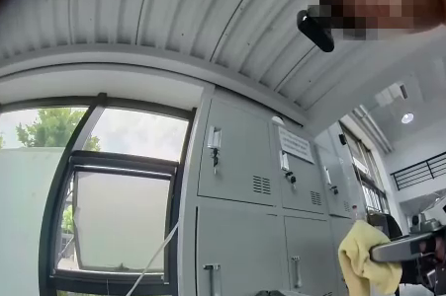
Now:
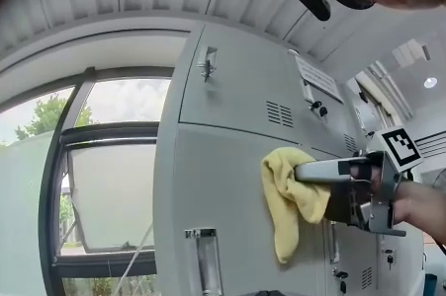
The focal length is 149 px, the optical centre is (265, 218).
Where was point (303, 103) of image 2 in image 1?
[279, 172]
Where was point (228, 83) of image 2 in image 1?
[228, 163]
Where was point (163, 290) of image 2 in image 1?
out of view
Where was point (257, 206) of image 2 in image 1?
[244, 251]
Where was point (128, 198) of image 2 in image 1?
[129, 225]
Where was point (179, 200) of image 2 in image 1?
[199, 247]
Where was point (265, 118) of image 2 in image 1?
[251, 190]
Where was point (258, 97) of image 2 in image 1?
[248, 173]
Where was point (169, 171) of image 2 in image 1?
[193, 228]
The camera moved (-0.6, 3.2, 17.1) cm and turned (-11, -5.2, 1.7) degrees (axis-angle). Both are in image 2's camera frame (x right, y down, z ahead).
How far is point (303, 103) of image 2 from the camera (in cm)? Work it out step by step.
Same point in image 1: (279, 172)
Lens distortion: too large to triangulate
Depth ≈ 35.2 cm
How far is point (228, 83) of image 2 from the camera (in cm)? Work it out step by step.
Same point in image 1: (228, 163)
Lens distortion: too large to triangulate
Depth ≈ 25.3 cm
